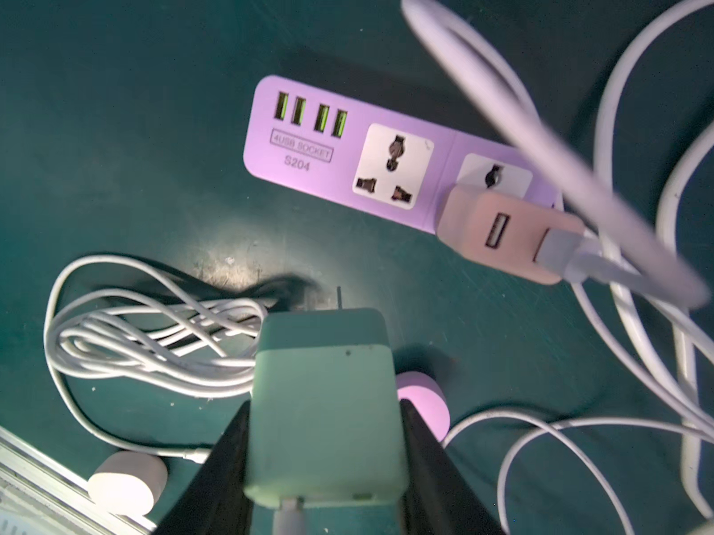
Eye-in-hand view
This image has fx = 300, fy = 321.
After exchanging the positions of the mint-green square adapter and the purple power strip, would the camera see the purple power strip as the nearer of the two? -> Yes.
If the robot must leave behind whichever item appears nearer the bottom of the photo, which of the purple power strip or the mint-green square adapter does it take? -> The purple power strip.
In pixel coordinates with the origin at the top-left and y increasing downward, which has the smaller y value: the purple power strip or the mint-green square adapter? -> The purple power strip.
